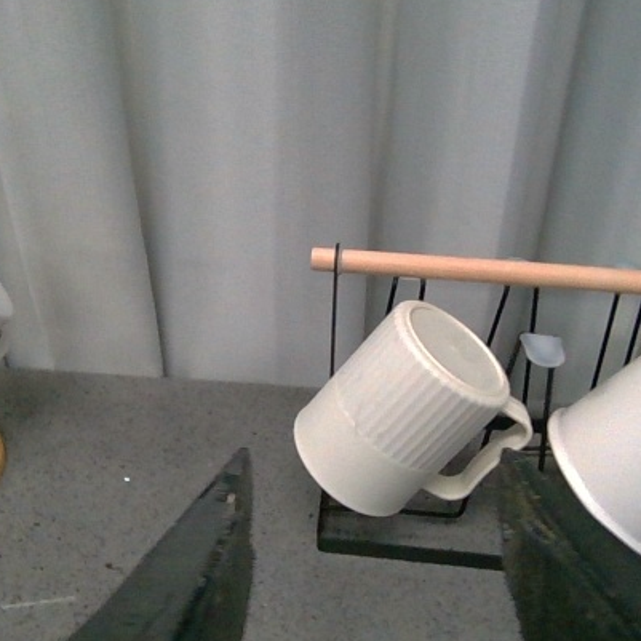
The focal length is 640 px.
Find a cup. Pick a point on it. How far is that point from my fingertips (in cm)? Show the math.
Where the fingertips would meet: pixel (361, 466), depth ≈ 10.0 cm
Cup: pixel (422, 386), depth ≈ 30.3 cm
Ahead = object depth - fingertip depth = 30.3 - 10.0 = 20.3 cm
Right of the fingertips ≈ 4.5 cm
Down from the fingertips ≈ 0.7 cm
Total distance = sqrt(ahead^2 + right^2 + down^2) = sqrt(20.3^2 + 4.5^2 + 0.7^2) = 20.8 cm
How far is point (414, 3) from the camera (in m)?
0.395
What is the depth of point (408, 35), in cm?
40.8
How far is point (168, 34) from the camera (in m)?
0.400
